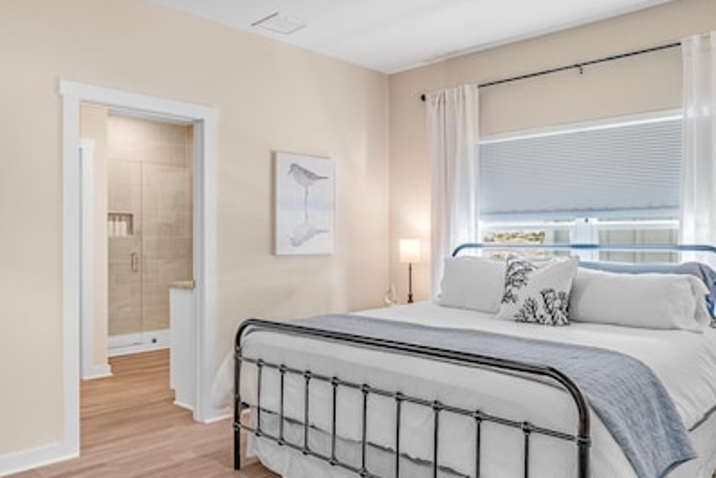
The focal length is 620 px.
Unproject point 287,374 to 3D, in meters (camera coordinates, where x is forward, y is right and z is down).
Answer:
(3.11, -0.35, 0.68)

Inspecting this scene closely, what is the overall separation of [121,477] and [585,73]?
12.8ft

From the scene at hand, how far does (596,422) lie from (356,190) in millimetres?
3544

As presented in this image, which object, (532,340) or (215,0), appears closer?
(532,340)

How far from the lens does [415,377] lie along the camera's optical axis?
2.52 m

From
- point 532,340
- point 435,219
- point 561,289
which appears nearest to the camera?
point 532,340

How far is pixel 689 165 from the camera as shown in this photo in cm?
383

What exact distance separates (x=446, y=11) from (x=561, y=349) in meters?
2.50

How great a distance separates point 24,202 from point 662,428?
3.27 meters

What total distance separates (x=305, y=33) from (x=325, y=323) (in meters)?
2.29

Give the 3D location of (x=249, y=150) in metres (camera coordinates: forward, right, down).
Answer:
(4.54, -0.79, -0.65)

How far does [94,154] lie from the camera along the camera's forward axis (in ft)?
18.6

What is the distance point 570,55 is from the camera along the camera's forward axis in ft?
14.7

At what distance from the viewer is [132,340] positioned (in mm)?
6595

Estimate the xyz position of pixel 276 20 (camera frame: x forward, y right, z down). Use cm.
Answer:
(429, -56, -150)

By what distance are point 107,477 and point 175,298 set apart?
5.25ft

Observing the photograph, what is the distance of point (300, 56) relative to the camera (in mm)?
4897

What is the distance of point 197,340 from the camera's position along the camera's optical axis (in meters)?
4.34

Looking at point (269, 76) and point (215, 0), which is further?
point (269, 76)

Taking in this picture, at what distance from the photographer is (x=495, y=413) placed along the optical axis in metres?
2.26

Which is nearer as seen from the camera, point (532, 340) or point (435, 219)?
point (532, 340)

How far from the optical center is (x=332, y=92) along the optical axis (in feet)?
16.9

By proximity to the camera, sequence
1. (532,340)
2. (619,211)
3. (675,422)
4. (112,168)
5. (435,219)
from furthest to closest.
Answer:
(112,168) → (435,219) → (619,211) → (532,340) → (675,422)
